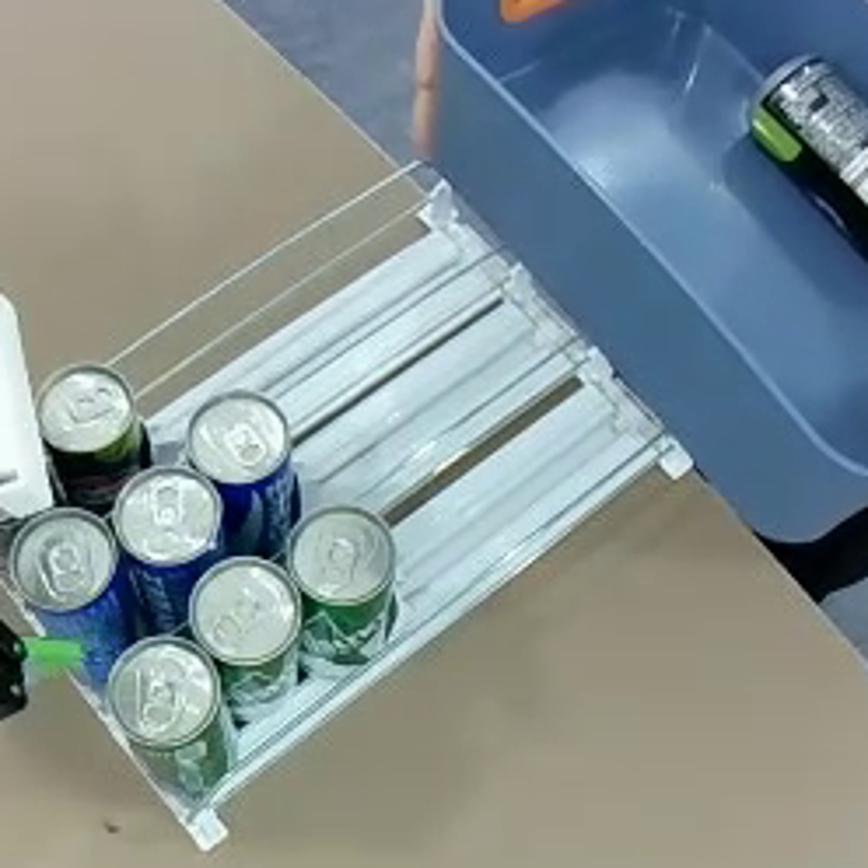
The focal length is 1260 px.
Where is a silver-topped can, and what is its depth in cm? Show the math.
Position in the image: (246, 600)
Edge pixels: (210, 655), (297, 611)
Size in pixels = √((297 − 210)² + (655 − 611)²) = 97 px
Physical size ≈ 4.5 cm
Depth = focal length × physical size / size in pixels = 1260 × 4.5 / 97 = 58.5 cm
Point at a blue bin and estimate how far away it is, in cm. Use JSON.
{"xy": [607, 64], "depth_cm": 61.8}
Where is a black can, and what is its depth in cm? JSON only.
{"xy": [855, 162], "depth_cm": 54.1}
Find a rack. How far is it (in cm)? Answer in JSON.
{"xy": [449, 407], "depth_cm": 76.4}
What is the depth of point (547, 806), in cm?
69.4
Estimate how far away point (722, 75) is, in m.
0.623
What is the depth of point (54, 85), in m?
0.845
